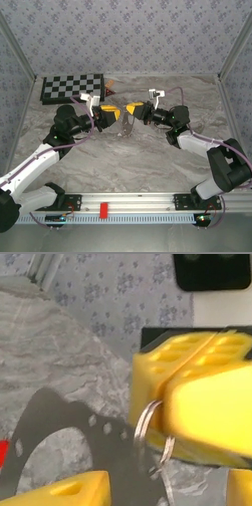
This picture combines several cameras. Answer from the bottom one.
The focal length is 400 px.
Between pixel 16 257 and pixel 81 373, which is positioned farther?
pixel 16 257

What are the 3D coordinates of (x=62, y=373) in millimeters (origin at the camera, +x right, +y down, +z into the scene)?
(-101, -11, 653)

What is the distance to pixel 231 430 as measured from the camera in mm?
130

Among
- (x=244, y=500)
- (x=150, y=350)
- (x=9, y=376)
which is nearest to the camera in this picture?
(x=244, y=500)

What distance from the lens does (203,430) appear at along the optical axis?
126 mm

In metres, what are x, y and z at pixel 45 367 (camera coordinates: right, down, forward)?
(-0.127, -0.020, 0.643)

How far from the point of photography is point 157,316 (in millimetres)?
805

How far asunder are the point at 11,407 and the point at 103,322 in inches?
15.00

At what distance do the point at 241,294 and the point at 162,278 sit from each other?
1.975 feet

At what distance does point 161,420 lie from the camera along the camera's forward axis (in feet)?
0.411

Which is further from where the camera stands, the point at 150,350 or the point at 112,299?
the point at 112,299

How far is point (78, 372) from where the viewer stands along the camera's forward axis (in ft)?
2.220

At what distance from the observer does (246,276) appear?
18.7 cm

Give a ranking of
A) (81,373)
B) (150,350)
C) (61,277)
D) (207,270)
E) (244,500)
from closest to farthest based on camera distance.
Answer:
(244,500), (150,350), (207,270), (81,373), (61,277)

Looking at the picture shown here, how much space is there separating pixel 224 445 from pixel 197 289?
98 mm

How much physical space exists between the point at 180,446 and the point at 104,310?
2.466 feet

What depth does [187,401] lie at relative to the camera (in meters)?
0.123

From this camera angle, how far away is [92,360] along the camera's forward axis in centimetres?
72.4

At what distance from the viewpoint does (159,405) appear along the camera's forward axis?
12.4cm

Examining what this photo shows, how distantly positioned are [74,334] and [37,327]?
0.243 ft

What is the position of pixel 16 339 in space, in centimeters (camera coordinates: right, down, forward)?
(-17.9, -6.7, 66.3)

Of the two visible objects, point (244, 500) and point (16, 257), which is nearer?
point (244, 500)

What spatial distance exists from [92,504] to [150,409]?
49 millimetres
